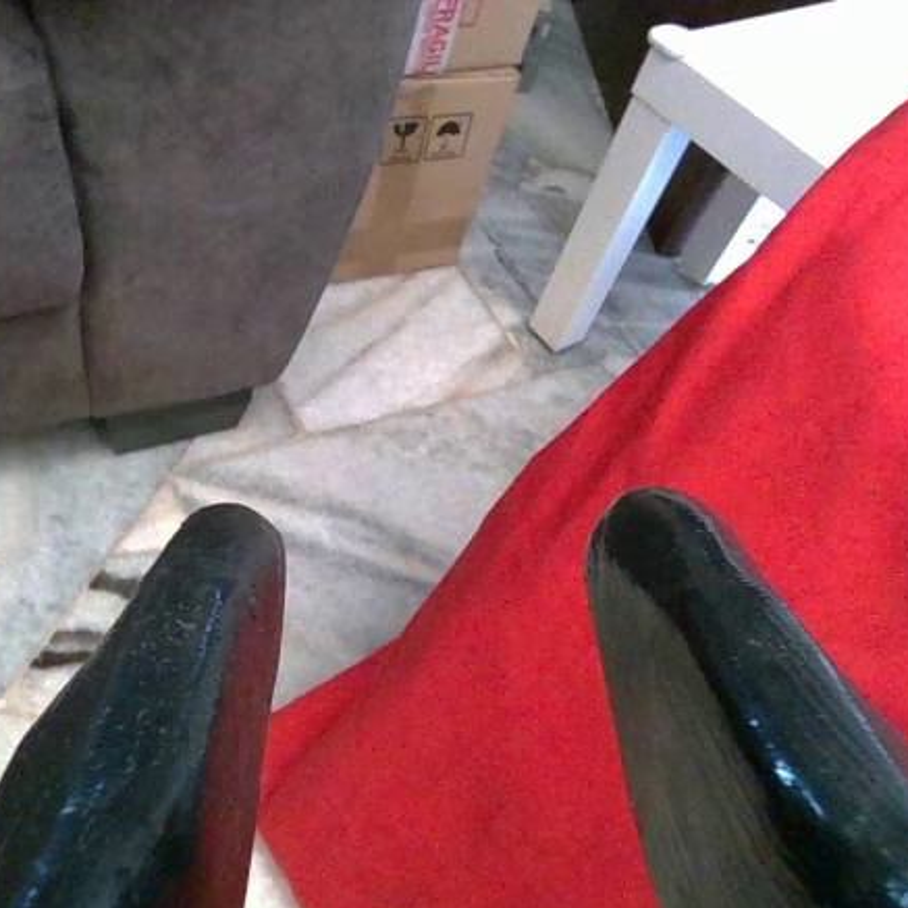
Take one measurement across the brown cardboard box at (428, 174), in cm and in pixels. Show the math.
Real span ≈ 23.2 cm
Edge pixels: (394, 271), (465, 74)
Apparent span = sqrt((465 - 394)^2 + (271 - 74)^2) = 209 px
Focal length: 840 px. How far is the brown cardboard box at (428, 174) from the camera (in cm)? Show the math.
Depth = focal length * real span / apparent span = 840 * 23.2 / 209 = 93.2 cm
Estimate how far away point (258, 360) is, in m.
0.720
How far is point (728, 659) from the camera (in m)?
0.067
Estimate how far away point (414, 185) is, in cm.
90.2
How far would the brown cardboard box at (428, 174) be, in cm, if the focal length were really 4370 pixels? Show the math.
Depth = focal length * real span / apparent span = 4370 * 23.2 / 209 = 485.1 cm
